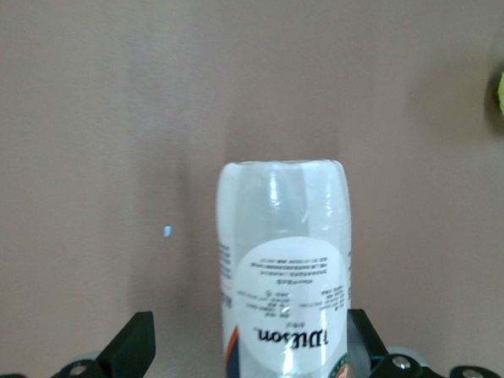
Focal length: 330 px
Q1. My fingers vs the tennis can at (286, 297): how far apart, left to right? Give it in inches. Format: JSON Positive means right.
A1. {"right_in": 0.7}

